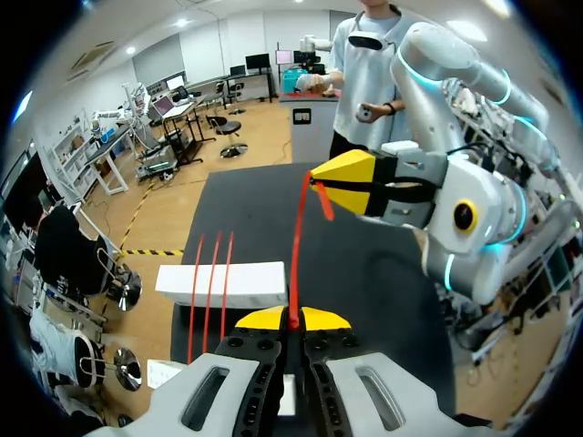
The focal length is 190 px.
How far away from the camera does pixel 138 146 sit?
2.822 m

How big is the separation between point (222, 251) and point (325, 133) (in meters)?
1.473

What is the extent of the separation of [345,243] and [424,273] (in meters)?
0.244

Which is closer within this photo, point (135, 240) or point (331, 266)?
point (331, 266)

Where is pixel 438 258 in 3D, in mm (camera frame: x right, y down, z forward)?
(133, 31, 142)

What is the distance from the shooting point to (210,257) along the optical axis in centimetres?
48.5

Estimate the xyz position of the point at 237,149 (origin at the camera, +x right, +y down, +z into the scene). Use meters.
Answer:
(-0.748, -0.964, 2.258)

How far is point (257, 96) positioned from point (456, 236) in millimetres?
4935

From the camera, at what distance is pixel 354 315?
0.386 m

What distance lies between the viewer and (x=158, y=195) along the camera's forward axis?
1877 millimetres

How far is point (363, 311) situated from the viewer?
1.278ft

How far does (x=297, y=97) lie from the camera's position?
136.8 cm

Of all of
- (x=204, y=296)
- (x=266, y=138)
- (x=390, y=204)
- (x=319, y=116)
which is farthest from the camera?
(x=266, y=138)

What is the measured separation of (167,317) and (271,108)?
3.799 metres

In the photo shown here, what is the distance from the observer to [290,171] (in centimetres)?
70.3

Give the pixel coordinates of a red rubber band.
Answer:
[295, 249]

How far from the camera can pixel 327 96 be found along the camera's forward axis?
137.9cm

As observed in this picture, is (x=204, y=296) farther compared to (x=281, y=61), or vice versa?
(x=281, y=61)
